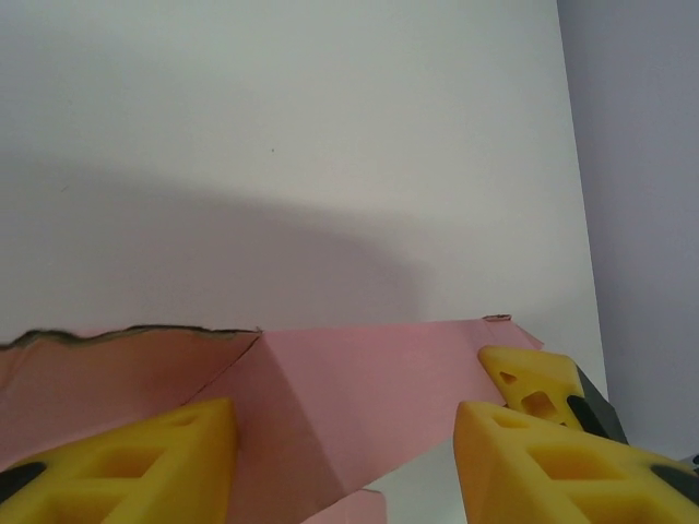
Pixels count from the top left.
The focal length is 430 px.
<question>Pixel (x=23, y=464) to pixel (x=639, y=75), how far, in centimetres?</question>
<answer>77.5 centimetres.</answer>
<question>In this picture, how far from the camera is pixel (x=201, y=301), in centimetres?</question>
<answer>20.8 centimetres.</answer>
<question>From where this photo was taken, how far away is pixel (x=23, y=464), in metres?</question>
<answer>0.064 metres.</answer>
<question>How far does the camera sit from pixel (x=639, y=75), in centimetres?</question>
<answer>60.6 centimetres.</answer>
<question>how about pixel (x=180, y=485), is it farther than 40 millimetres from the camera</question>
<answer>Yes.</answer>
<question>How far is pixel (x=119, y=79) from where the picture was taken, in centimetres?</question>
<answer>19.2 centimetres.</answer>
